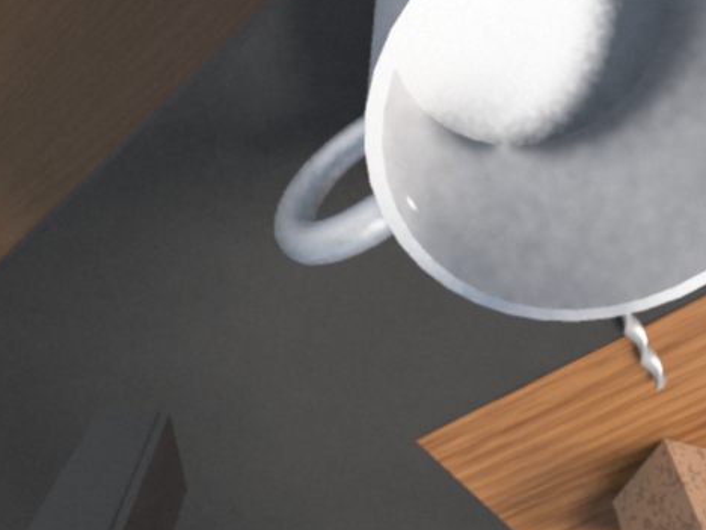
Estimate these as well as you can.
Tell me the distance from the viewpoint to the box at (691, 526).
The box at (691, 526) sits about 25.7 cm away.
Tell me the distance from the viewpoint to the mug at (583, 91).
The mug at (583, 91) sits about 19.7 cm away.
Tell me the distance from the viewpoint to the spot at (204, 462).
The spot at (204, 462) sits about 30.9 cm away.
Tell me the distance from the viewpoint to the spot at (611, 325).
The spot at (611, 325) sits about 25.3 cm away.
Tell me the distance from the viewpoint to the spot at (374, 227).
The spot at (374, 227) sits about 14.5 cm away.
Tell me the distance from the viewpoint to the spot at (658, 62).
The spot at (658, 62) sits about 18.5 cm away.
